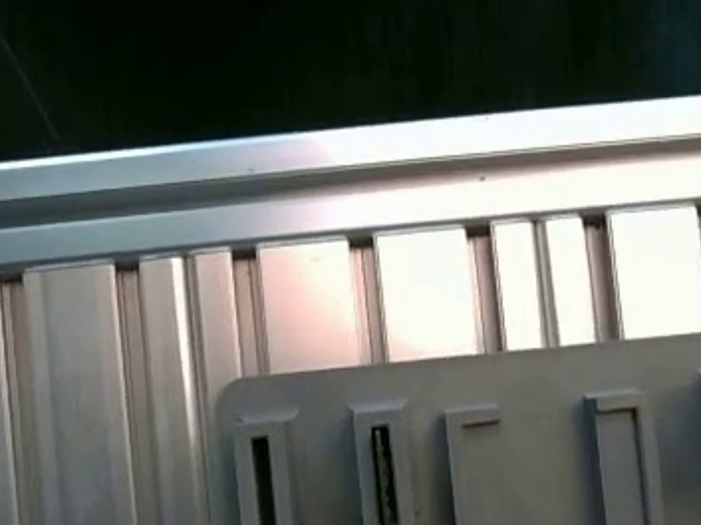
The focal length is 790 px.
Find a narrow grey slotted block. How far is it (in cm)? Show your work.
Pixel: (622, 424)
Edges: (595, 488), (658, 484)
Size in the image = sqrt((658 - 595)**2 + (488 - 484)**2) = 63 px
True size ~ 1.9 cm
Distance from the camera = focal length * true size / size in the image = 790 * 1.9 / 63 = 23.8 cm
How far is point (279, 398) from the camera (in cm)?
25.7
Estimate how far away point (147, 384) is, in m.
0.26
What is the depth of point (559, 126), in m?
0.27
